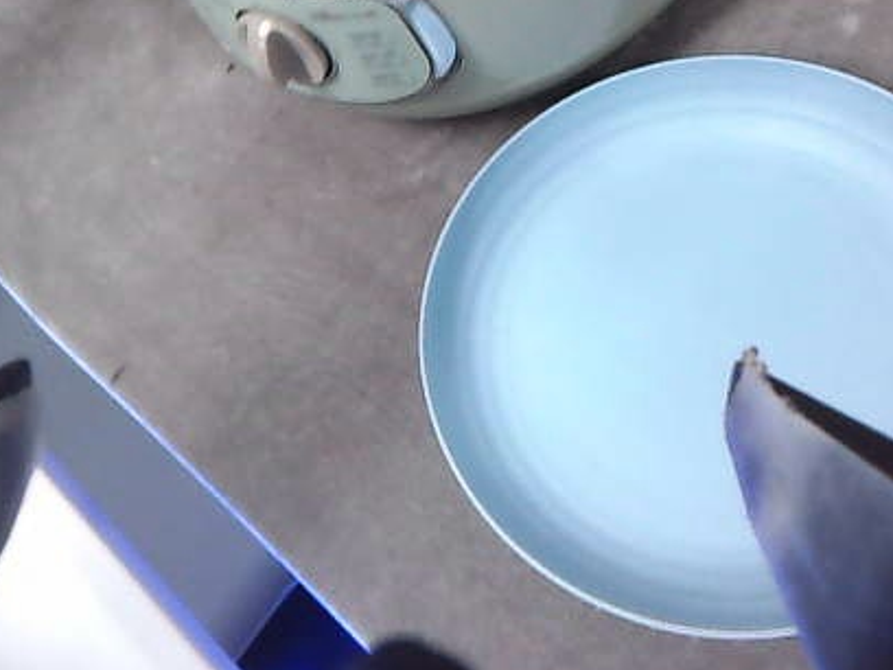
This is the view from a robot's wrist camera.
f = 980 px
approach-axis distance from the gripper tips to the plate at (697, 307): 0.198 m
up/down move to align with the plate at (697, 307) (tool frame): Down by 0.092 m
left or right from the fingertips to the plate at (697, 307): Right
